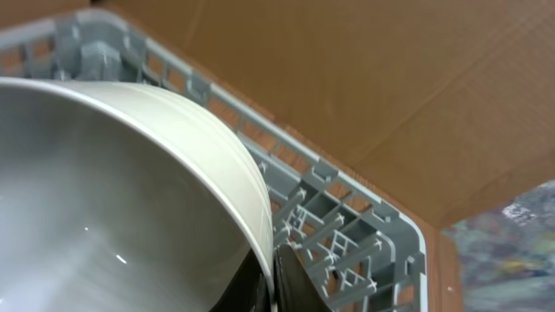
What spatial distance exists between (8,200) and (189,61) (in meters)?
0.451

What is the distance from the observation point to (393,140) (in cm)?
48.1

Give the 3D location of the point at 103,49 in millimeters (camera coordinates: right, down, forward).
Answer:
(-210, -128, 350)

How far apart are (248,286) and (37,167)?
0.100 metres

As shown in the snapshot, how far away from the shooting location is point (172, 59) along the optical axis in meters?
0.344

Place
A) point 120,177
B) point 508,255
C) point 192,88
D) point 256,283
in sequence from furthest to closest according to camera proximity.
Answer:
point 508,255, point 192,88, point 120,177, point 256,283

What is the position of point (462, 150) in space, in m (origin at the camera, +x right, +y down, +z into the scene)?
(0.281, -0.008, 0.454)

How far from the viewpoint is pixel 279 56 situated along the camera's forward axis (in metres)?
0.461

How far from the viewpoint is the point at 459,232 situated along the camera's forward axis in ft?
1.791

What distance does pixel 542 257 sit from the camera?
0.519 meters

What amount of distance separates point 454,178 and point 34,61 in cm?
58.3

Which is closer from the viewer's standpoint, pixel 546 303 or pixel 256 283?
pixel 256 283

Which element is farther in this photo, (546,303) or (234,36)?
(546,303)

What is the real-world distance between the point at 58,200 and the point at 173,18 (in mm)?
451

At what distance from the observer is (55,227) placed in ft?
0.386

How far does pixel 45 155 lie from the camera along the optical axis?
0.362 feet

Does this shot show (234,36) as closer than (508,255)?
Yes

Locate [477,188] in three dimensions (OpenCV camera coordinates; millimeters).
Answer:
(323, 53, 483)

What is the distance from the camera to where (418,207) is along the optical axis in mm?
542

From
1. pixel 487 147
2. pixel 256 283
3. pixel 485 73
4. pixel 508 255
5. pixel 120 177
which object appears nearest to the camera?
pixel 256 283

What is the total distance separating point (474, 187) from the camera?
0.483 metres

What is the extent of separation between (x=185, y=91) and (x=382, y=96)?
0.931 feet

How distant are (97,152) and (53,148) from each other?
1.5 centimetres
